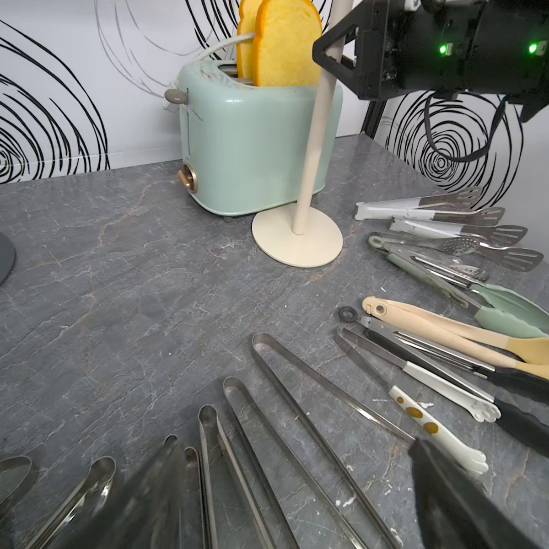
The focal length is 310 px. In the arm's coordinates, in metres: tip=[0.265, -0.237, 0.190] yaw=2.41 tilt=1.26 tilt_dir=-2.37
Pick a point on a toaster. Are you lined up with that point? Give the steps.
Toaster: pixel (244, 126)
Going straight down, the gripper lands at: (242, 538)
Offset right in the image ≈ -0.049 m
Offset up in the image ≈ 0.345 m
Image right, in the arm's axes = (cos(yaw), sin(yaw)) = (cos(2.41), sin(2.41)) = (-0.744, 0.668)
Image up, in the arm's axes = (-sin(yaw), cos(yaw)) = (-0.668, -0.744)
Move = offset right × image right + offset up × image up = -0.049 × (-0.744, 0.668) + 0.345 × (-0.668, -0.744) = (-0.194, -0.289) m
Goal = tip + move = (0.265, -0.237) + (-0.194, -0.289) = (0.071, -0.526) m
Distance to move = √((-0.194)² + (-0.289)²) = 0.348 m
Lined up (within 0.02 m)? 0.348 ≥ 0.02, so no
